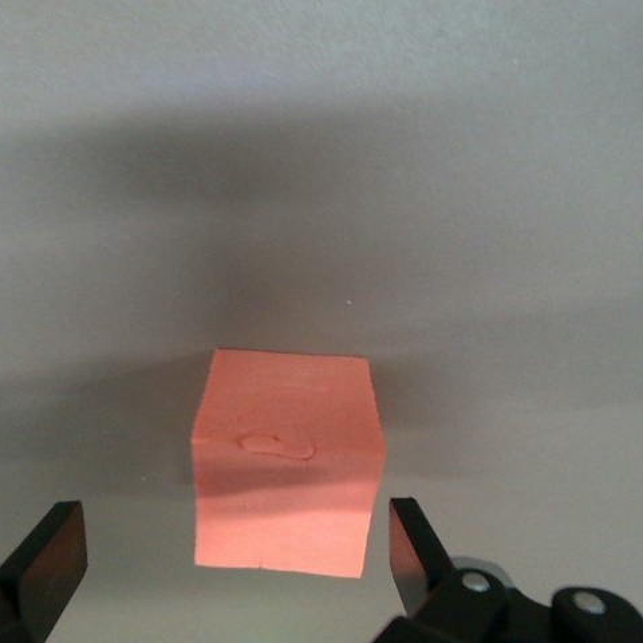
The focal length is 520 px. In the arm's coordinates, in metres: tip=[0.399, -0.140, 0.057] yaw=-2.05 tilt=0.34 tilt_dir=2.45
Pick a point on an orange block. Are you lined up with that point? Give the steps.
Orange block: at (283, 462)
Spot straight below the gripper: (241, 492)
Gap right in the image ≈ 0.014 m
Gap up in the image ≈ 0.014 m
Image right, in the arm's axes = (cos(yaw), sin(yaw)) = (cos(-2.05), sin(-2.05)) = (-0.461, -0.887)
Image up, in the arm's axes = (-sin(yaw), cos(yaw)) = (0.887, -0.461)
Move = gap right × image right + gap up × image up = 0.014 × (-0.461, -0.887) + 0.014 × (0.887, -0.461) = (0.006, -0.019) m
Goal = tip + move = (0.399, -0.140) + (0.006, -0.019) = (0.405, -0.159) m
Length of the move = √(0.006² + (-0.019)²) = 0.01992 m
Lined up (within 0.02 m)? 0.01992 < 0.02, so yes
